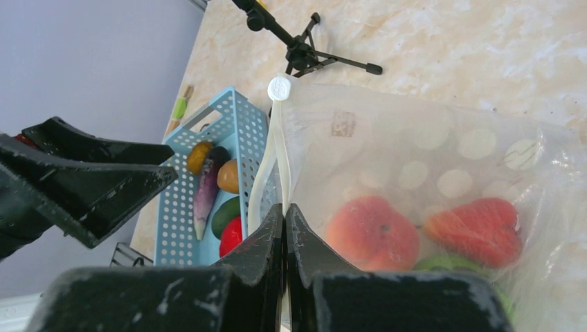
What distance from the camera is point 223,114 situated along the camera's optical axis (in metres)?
0.529

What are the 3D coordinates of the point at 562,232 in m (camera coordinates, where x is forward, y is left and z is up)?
(0.247, -0.224, -0.054)

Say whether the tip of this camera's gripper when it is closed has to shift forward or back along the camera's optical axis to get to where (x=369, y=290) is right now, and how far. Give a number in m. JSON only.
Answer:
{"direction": "back", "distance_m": 0.117}

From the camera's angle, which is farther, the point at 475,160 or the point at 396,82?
the point at 396,82

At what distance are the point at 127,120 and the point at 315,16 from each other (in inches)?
21.58

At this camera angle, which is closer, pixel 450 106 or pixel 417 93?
pixel 450 106

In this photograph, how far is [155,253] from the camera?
1.561 ft

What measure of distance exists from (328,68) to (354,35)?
6.2 centimetres

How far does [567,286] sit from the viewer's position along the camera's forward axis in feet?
0.773

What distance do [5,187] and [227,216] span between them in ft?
0.827

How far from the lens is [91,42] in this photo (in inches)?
27.34

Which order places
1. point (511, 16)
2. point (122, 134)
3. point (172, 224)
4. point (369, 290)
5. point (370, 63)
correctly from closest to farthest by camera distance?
point (369, 290) → point (511, 16) → point (370, 63) → point (172, 224) → point (122, 134)

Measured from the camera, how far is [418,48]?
38.2cm

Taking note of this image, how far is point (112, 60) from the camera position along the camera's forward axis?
0.731 metres

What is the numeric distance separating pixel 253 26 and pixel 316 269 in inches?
14.44

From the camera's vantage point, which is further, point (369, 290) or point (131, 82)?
point (131, 82)

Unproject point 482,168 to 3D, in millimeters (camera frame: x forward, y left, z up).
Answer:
(292, -186, 0)

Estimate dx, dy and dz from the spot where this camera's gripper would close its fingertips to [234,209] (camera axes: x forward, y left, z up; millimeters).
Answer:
(288, 83, -39)

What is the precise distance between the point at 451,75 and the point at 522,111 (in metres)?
0.085

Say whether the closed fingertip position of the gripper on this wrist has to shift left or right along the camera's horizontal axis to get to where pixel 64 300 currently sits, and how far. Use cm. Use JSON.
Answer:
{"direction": "left", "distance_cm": 2.0}

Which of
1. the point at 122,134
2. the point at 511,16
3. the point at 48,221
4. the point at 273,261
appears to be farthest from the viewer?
the point at 122,134

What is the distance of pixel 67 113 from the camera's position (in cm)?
66.7

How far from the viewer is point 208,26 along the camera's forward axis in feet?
2.632

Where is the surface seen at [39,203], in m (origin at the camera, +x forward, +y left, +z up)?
(0.209, 0.179, -0.025)

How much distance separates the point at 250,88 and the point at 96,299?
591 millimetres

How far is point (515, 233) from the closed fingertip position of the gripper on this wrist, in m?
0.231

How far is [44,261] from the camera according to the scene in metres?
0.653
